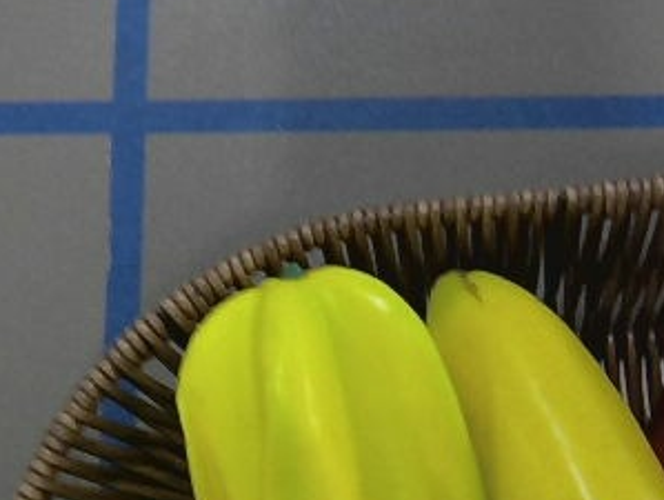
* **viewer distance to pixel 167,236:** 0.301 m.
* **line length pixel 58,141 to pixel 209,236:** 0.053 m.
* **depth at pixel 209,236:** 0.301 m.
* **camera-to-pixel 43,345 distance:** 0.295 m.
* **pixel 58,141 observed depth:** 0.307 m.
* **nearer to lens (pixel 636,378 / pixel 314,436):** Pixel 314,436.
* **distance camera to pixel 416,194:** 0.303 m.
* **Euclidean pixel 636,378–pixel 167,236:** 0.140 m.
